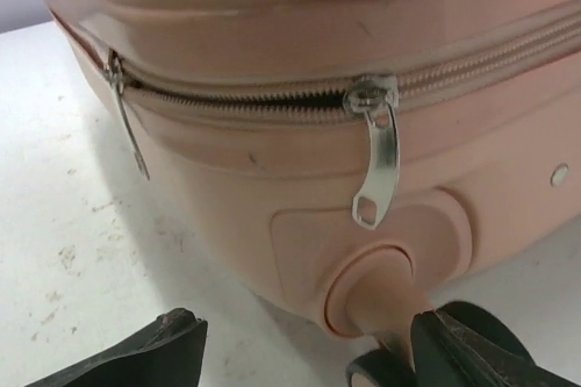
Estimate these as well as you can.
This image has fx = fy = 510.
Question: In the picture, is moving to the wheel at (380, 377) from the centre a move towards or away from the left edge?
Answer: away from

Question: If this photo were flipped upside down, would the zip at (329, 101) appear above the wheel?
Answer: no

